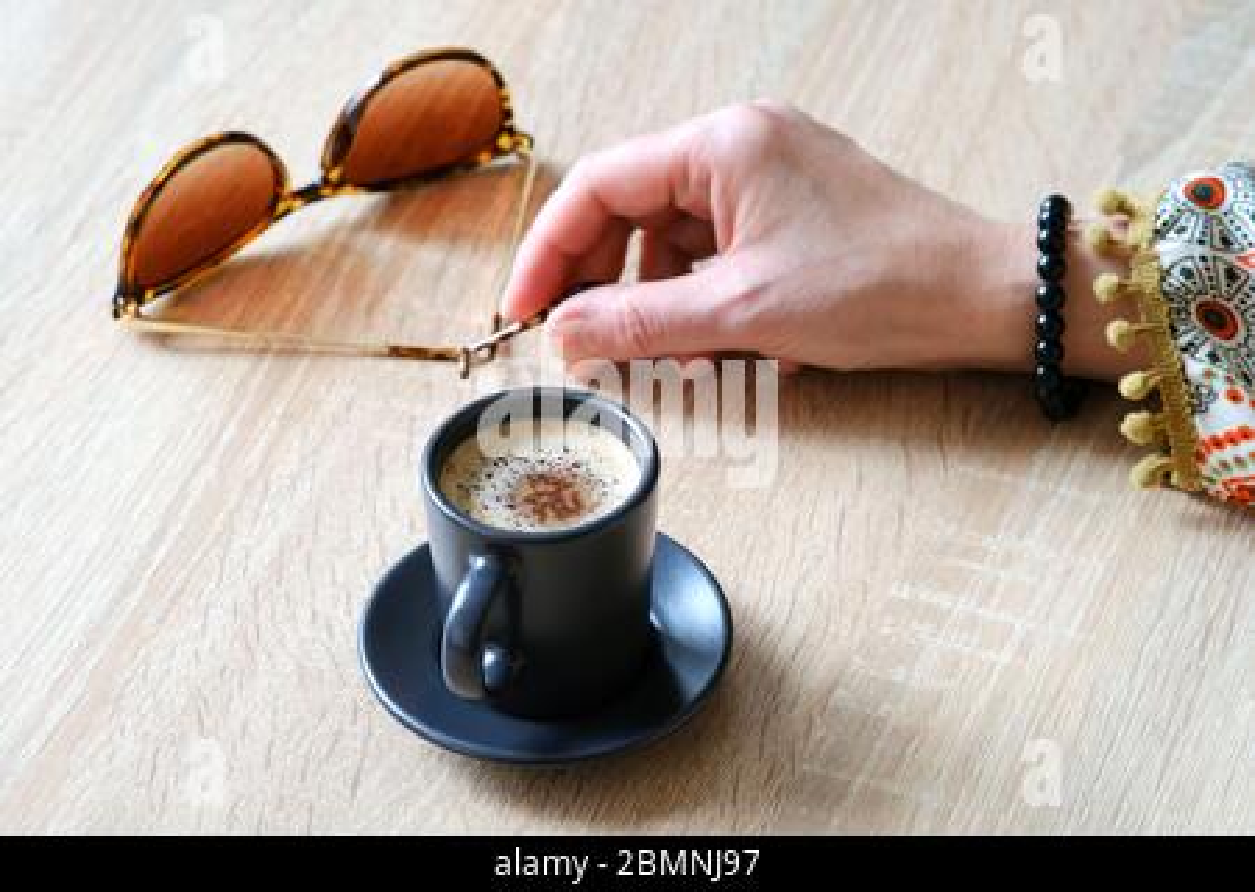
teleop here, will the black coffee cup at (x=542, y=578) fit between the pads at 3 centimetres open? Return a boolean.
False

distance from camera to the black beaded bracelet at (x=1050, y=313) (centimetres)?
87.3 centimetres.

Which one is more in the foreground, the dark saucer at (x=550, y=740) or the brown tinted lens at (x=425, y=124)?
The dark saucer.

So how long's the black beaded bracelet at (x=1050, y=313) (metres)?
0.073 metres.

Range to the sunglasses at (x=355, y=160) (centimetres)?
96.2 centimetres.

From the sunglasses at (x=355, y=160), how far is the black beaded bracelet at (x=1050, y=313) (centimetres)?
26.0 centimetres.

